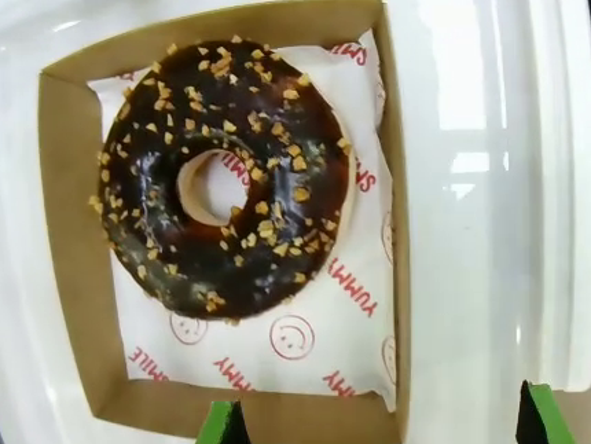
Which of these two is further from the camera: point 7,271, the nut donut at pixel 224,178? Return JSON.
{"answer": "point 7,271"}
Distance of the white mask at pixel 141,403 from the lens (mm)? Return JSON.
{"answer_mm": null}
